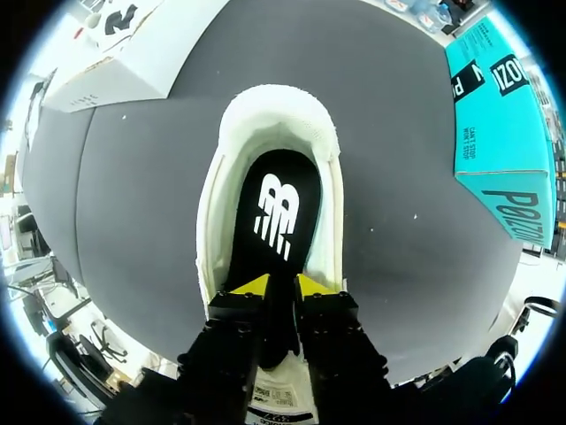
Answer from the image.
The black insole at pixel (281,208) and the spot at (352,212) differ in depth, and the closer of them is the black insole at pixel (281,208).
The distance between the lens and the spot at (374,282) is 18.4cm.
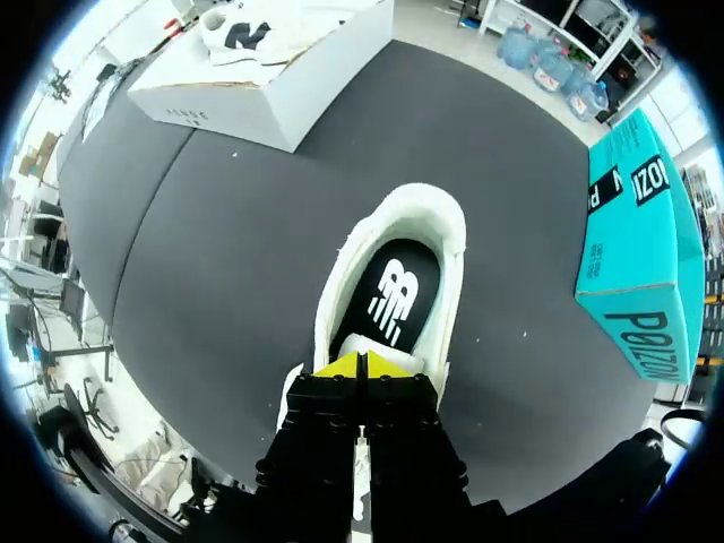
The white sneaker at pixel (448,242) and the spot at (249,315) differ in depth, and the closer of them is the white sneaker at pixel (448,242).
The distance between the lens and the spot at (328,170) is 23.5cm.
